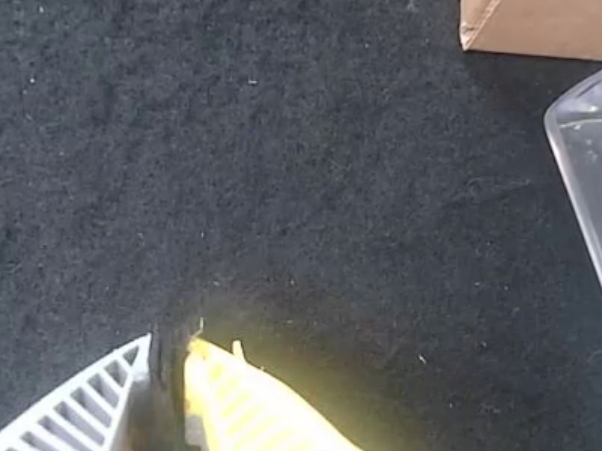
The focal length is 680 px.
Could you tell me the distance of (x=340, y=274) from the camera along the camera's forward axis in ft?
0.501

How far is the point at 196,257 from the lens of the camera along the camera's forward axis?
0.150m

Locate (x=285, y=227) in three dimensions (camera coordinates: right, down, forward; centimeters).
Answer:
(-0.4, 0.1, 15.4)

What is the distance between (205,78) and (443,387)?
88mm

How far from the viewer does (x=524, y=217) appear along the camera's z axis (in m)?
0.161

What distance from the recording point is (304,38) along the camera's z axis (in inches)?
6.60

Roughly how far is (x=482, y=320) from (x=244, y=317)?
0.170 ft

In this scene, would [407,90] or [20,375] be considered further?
[407,90]

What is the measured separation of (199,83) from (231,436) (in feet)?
0.294

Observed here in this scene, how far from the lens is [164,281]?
148 millimetres

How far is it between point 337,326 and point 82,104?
79 mm

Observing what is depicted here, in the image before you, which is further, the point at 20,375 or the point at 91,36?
the point at 91,36

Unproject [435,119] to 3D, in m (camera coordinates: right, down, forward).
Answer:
(0.031, -0.025, 0.165)

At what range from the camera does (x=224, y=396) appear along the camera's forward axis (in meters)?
0.112

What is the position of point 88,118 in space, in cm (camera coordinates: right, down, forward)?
(-5.0, -2.5, 15.7)

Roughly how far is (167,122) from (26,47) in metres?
0.039

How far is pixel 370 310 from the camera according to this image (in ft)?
0.497

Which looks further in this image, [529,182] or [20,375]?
[529,182]

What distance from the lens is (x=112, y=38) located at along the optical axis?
163 mm

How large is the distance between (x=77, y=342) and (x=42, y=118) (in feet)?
0.175

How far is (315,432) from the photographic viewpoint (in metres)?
0.100
